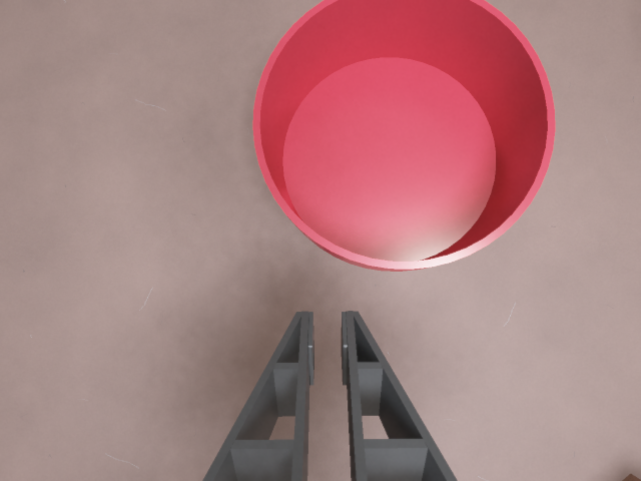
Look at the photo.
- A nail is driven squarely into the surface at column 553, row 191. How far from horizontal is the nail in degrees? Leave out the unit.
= 90
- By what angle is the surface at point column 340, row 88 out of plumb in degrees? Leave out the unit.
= 90
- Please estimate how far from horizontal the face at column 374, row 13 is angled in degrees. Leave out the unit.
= 89
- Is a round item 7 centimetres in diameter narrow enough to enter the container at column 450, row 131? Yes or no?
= yes
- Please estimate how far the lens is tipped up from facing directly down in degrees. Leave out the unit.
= 7
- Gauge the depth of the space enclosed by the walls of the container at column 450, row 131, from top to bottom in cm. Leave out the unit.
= 6
